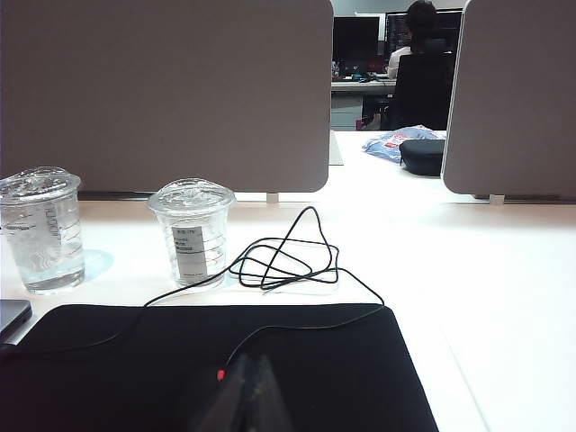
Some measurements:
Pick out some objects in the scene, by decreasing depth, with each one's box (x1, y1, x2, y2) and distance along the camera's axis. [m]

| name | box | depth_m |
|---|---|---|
| black computer monitor | [332, 17, 380, 62] | 4.035 |
| black computer monitor | [384, 9, 462, 64] | 3.862 |
| black office chair | [381, 53, 455, 130] | 2.936 |
| blue plastic bag | [363, 125, 446, 163] | 1.108 |
| gray desk divider panel | [1, 0, 333, 192] | 0.682 |
| gray desk divider panel | [443, 0, 576, 196] | 0.679 |
| thin black cable | [11, 206, 384, 368] | 0.499 |
| clear plastic cup | [0, 166, 85, 294] | 0.437 |
| clear plastic cup | [148, 178, 235, 291] | 0.431 |
| black desk mat | [0, 304, 437, 432] | 0.344 |

